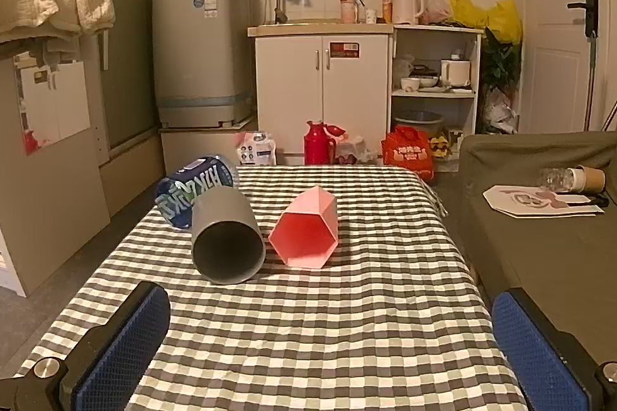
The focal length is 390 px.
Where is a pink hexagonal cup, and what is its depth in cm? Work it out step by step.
Location: (305, 230)
Edges: (284, 211), (335, 248)
Size in pixels = √((335 - 284)² + (248 - 211)²) = 63 px
Physical size ≈ 6.4 cm
Depth = focal length × physical size / size in pixels = 390 × 6.4 / 63 = 39.6 cm
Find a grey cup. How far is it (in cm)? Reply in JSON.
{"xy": [227, 239], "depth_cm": 40.7}
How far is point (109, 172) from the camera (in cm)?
156.6
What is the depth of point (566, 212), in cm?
90.5
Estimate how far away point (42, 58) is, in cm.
103.7
